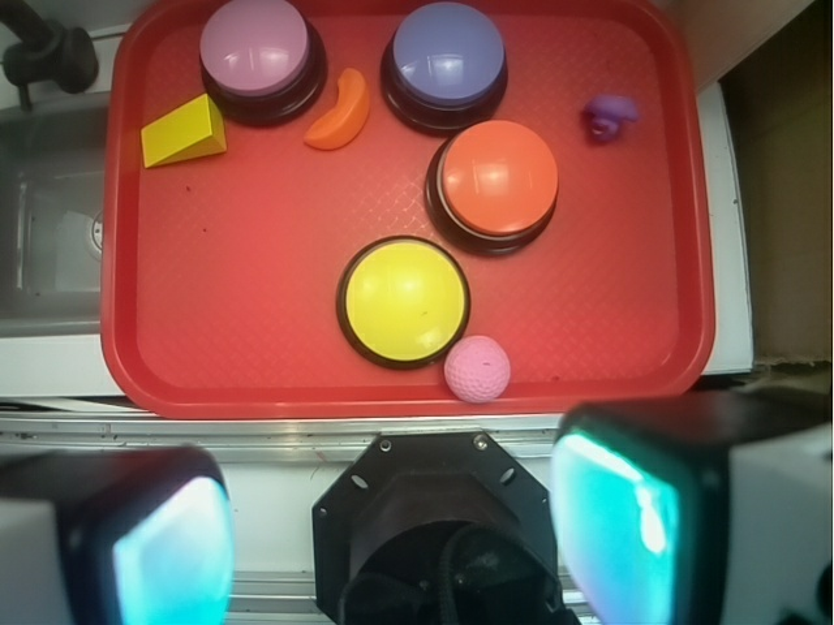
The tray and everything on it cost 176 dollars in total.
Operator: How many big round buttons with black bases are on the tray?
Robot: Four
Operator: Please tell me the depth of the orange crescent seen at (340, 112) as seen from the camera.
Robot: Somewhere near 277 millimeters.
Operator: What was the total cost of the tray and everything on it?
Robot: 176 dollars
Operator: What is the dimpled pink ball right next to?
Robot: The pink ball is next to the yellow button.
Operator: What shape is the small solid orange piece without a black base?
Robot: A curved crescent
